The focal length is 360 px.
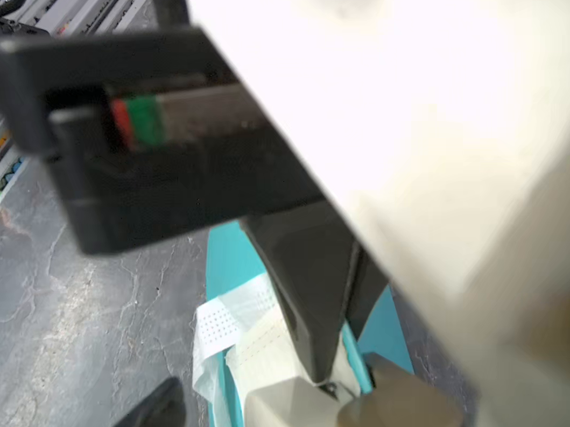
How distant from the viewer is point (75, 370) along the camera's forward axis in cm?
33.1

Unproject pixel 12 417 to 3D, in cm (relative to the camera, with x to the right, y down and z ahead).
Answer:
(-19.7, 14.0, 31.6)

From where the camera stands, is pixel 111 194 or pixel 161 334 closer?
pixel 111 194

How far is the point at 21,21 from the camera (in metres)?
0.479

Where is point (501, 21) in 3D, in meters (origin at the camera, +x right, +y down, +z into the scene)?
(0.023, -0.019, 0.034)

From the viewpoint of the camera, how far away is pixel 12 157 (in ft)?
1.354

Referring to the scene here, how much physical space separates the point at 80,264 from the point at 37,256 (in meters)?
0.035

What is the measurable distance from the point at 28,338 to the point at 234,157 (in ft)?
1.192

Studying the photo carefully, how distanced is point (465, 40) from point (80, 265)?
1.284ft

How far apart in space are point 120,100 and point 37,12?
1.852 ft

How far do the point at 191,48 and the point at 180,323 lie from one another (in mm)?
331

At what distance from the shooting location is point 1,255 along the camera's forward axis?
14.44 inches

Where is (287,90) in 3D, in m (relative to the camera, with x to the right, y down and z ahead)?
(0.001, -0.013, 0.041)

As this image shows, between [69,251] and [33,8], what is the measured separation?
1.026 ft

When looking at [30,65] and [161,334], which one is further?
[161,334]

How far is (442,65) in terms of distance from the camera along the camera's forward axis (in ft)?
0.122

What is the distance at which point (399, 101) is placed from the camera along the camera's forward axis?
0.039 m

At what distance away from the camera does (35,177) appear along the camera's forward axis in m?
0.402

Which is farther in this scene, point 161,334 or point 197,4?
point 161,334

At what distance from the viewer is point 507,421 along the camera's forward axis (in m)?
0.041

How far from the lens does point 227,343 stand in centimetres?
15.9
